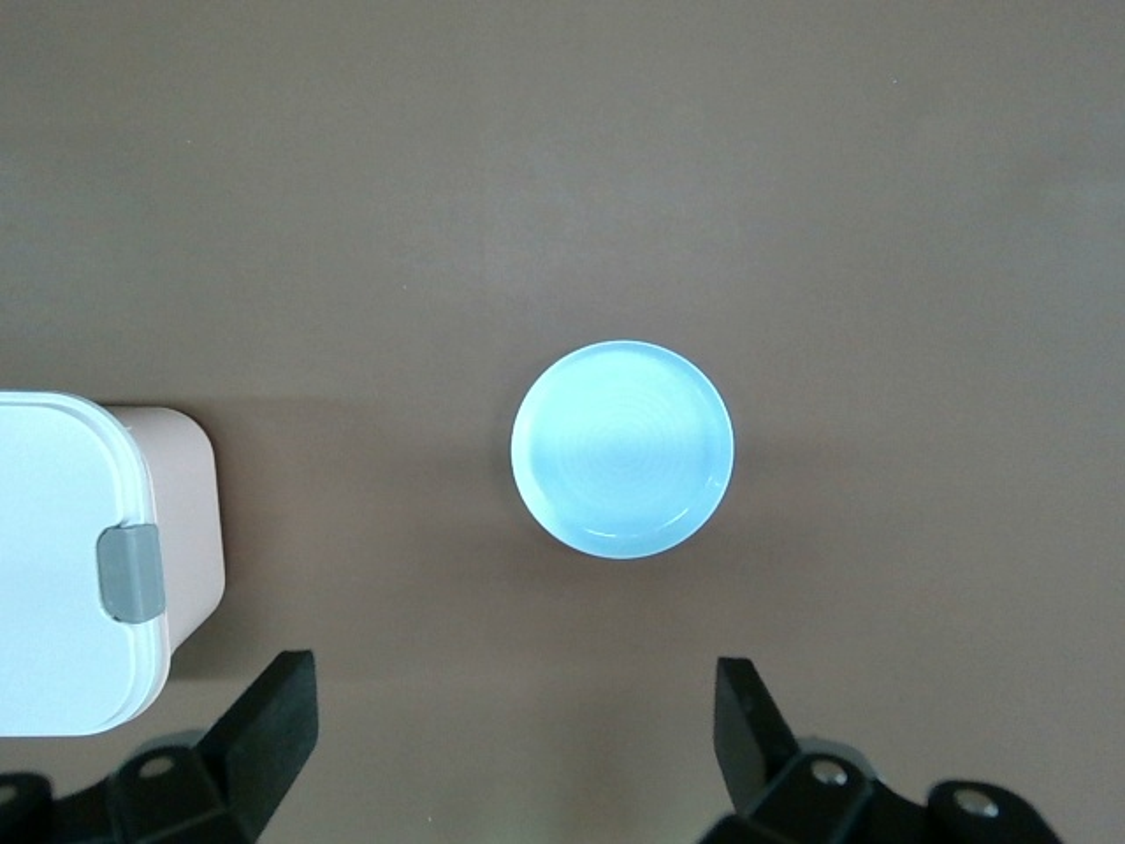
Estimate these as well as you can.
**Question:** Imagine sliding the box @ [71, 565] to where the bare blue plate @ [623, 447] is: how far left/right, up/down and forward/back does it go, by the camera's axes?
a. right: 37.1 cm, down: 7.2 cm and forward: 13.9 cm b. left: 37.1 cm, up: 7.2 cm and forward: 13.9 cm c. right: 37.1 cm, up: 7.2 cm and forward: 13.9 cm d. left: 37.1 cm, down: 7.2 cm and forward: 13.9 cm
**Answer:** c. right: 37.1 cm, up: 7.2 cm and forward: 13.9 cm

**Question:** Does the bare blue plate @ [623, 447] measure more than 9 cm in width?
a. No b. Yes
**Answer:** b. Yes

